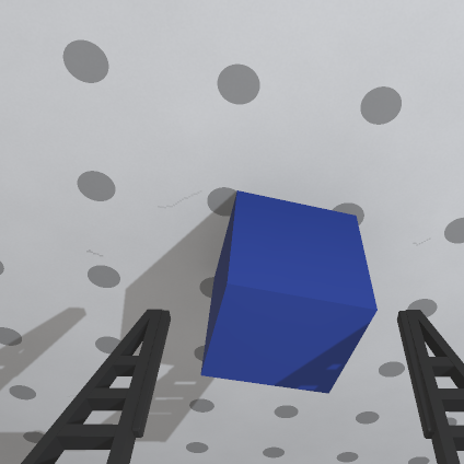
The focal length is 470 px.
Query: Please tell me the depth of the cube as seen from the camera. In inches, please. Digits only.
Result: 5.2
